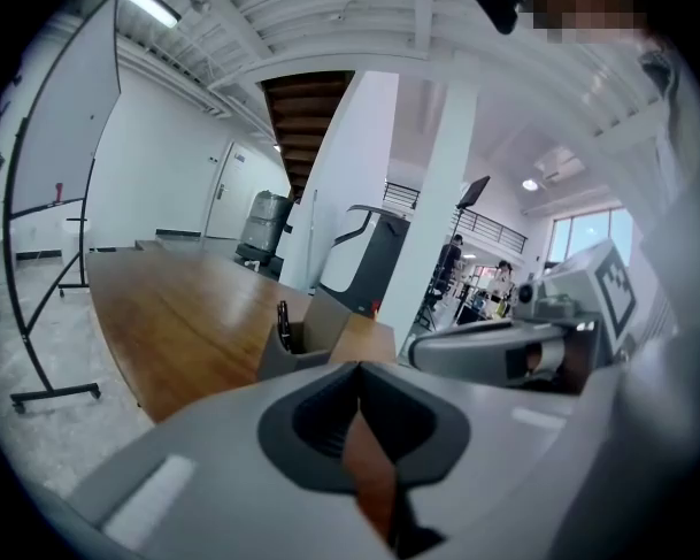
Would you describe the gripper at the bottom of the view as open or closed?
Closed, or nearly so
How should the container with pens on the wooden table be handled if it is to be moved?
Keep it upright to avoid spilling the pens.
hey which is further back, the holder at pixel (310, 334) or the spot at pixel (350, 223)
Return JSON.
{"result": "spot at pixel (350, 223)"}
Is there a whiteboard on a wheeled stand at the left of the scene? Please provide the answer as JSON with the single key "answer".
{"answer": "yes"}
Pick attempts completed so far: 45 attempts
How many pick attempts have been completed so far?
45 attempts
